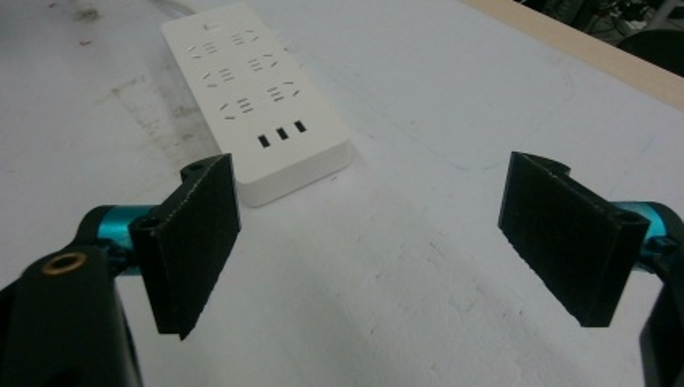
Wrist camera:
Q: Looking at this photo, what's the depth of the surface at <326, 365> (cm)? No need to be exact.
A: The camera is separated from the surface at <326, 365> by 19 centimeters.
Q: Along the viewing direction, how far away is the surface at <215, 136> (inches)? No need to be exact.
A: From the viewpoint of this photo, the surface at <215, 136> is 10 inches away.
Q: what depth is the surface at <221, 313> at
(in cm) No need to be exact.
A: In this image, the depth of the surface at <221, 313> is roughly 21 centimeters.
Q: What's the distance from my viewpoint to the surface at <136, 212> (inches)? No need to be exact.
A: The z-distance from the camera to the surface at <136, 212> is 3 inches.
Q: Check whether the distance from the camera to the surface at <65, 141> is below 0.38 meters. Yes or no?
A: yes
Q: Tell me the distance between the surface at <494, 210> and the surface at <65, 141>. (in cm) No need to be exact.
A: The direct distance between the surface at <494, 210> and the surface at <65, 141> works out to 34 centimeters.
